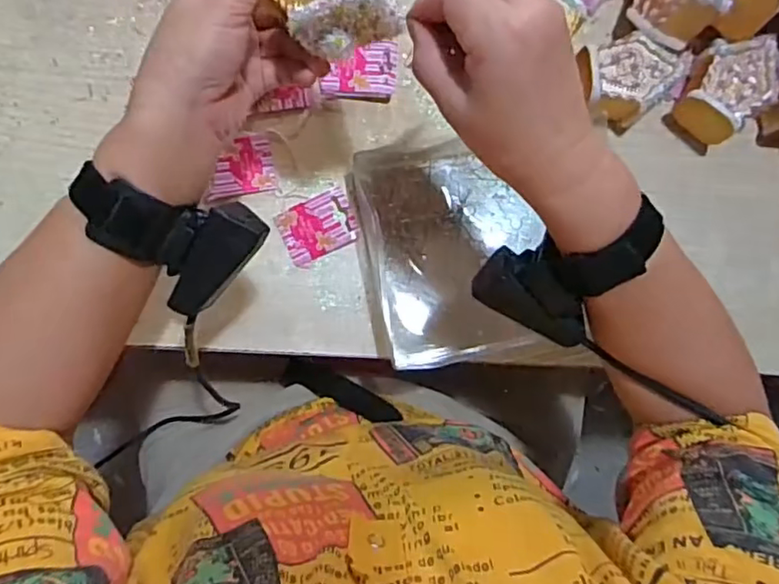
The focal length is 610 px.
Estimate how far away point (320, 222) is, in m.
0.484
